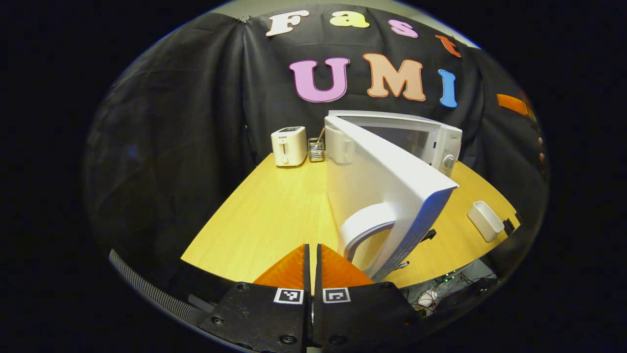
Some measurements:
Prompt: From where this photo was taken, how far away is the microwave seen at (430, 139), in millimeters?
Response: Roughly 333 millimeters from the viewpoint.

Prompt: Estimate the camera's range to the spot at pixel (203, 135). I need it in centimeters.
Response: The depth is 48.3 centimeters.

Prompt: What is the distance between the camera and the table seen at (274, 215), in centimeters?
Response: Roughly 36.8 centimeters from the viewpoint.

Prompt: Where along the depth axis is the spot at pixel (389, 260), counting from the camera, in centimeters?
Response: Somewhere near 9.8 centimeters.

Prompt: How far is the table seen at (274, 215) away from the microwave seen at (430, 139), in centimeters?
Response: Straight line: 48.1 centimeters.

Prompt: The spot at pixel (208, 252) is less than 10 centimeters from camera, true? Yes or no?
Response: no

